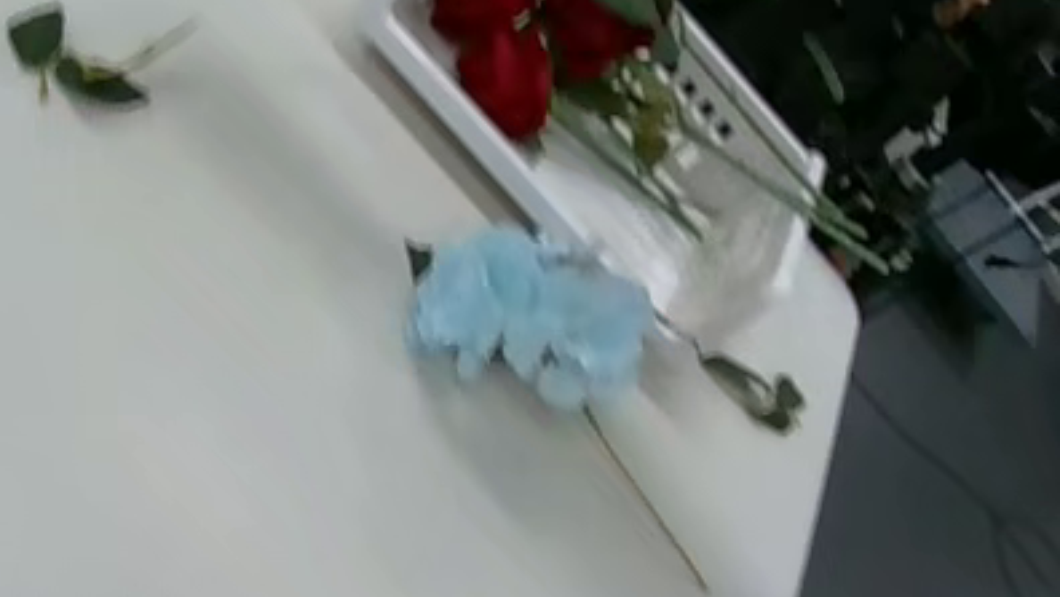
Width across the red bloom at column 512, row 78, please. Report lengths in millimeters. 66 mm
I'd like the distance from the camera to the red bloom at column 512, row 78. Report lengths in millimeters. 776 mm
